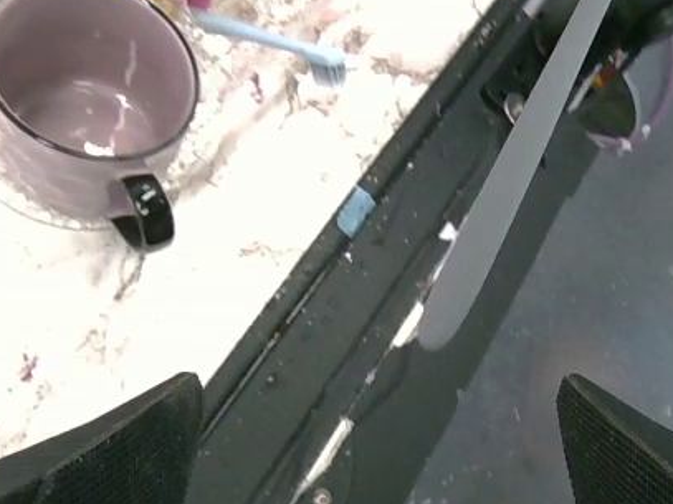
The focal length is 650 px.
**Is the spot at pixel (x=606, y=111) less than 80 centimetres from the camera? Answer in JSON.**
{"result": true}

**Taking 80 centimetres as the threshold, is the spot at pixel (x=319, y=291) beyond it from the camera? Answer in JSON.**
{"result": false}

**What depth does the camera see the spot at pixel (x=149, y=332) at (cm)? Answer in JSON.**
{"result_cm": 36.6}

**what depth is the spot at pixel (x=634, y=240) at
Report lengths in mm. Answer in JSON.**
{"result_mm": 536}

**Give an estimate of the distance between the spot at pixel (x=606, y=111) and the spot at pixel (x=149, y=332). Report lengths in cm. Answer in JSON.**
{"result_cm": 43.3}

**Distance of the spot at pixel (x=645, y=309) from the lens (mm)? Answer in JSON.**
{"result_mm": 519}

